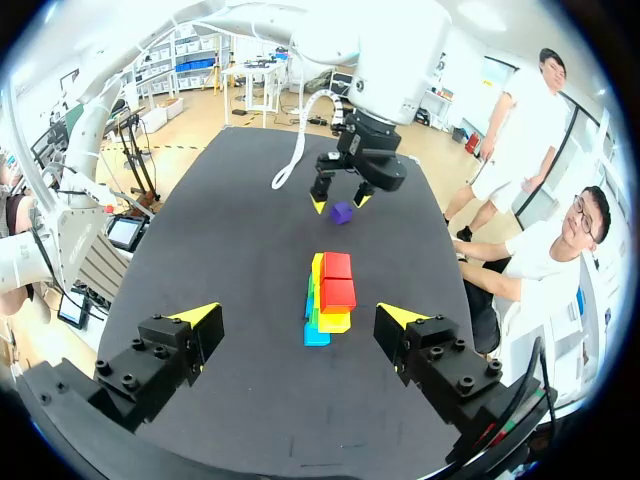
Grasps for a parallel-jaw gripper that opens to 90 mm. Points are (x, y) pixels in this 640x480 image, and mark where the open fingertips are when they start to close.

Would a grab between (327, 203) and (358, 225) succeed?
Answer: No

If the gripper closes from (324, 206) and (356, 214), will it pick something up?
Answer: No

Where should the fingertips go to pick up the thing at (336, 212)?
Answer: [[334, 202], [348, 229]]

